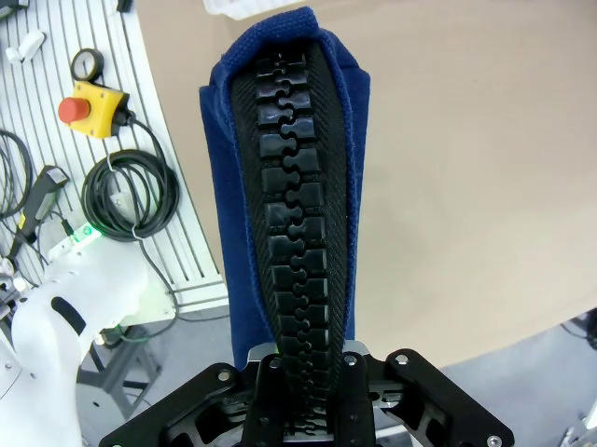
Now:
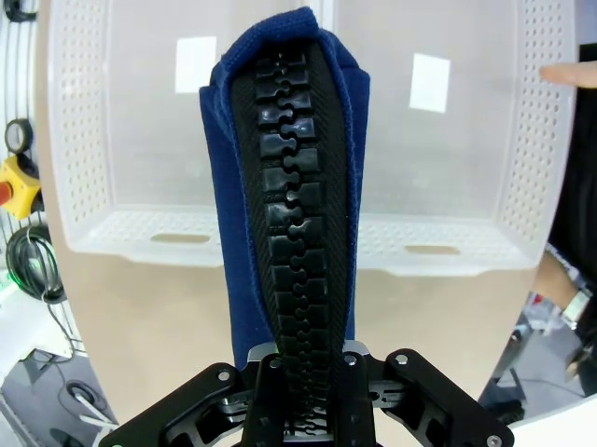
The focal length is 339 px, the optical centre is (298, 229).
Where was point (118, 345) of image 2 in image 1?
hidden
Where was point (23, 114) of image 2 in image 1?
[89, 44]
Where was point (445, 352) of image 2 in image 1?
[580, 112]
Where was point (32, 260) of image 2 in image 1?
[114, 196]
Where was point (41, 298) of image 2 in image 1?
[131, 233]
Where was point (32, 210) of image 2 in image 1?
[113, 125]
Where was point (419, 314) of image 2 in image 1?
[544, 65]
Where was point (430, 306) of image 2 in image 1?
[548, 57]
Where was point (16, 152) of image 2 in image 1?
[85, 79]
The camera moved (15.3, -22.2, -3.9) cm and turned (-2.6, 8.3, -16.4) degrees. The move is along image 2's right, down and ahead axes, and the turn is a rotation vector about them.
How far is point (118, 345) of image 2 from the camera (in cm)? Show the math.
Match in image 1: hidden, so can't triangulate
Depth ~ 39.4 cm
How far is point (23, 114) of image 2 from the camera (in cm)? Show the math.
Match in image 1: (89, 44)
Lens distortion: too large to triangulate
Depth ~ 39.7 cm
